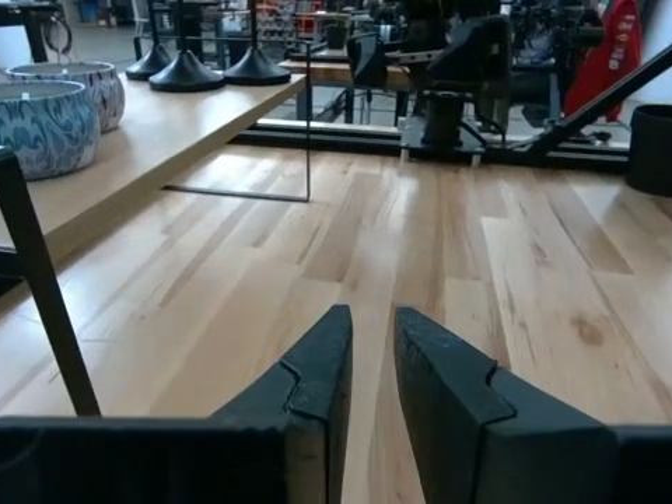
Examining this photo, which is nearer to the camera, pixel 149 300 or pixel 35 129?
pixel 35 129

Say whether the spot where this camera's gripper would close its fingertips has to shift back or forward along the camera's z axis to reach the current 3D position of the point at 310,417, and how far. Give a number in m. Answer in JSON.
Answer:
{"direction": "back", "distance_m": 0.051}

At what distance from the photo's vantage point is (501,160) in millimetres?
721

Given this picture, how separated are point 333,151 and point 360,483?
0.594 metres

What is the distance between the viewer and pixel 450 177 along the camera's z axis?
0.660 meters

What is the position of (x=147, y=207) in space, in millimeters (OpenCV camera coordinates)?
(-223, -52, 536)

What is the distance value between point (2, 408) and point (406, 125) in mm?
663

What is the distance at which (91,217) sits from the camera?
17.8 centimetres

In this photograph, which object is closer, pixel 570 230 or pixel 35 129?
pixel 35 129

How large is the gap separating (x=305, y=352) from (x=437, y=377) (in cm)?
2.3

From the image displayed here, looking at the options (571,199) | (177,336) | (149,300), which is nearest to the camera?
(177,336)

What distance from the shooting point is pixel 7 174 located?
0.443 ft

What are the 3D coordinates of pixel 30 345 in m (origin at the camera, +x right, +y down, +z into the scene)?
(-0.220, 0.067, 0.321)

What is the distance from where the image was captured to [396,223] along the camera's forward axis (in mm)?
517

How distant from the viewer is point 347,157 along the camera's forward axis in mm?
724

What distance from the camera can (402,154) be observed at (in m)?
0.727

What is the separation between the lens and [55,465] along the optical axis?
0.115 feet

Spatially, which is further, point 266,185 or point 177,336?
point 266,185

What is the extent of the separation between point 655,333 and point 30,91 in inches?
17.51

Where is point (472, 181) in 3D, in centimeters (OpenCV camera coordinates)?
(19.3, -10.0, 64.5)

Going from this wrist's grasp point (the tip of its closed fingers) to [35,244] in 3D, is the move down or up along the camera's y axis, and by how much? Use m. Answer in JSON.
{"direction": "up", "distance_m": 0.023}

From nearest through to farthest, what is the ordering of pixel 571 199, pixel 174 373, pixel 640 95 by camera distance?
pixel 174 373, pixel 571 199, pixel 640 95

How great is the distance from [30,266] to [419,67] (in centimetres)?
46.7

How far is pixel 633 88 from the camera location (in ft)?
2.101

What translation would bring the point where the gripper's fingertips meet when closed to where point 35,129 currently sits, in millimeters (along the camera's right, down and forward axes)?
(-135, -72, 79)

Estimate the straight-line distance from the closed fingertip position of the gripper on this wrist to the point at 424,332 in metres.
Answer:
0.023

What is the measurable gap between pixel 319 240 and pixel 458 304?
16.3 centimetres
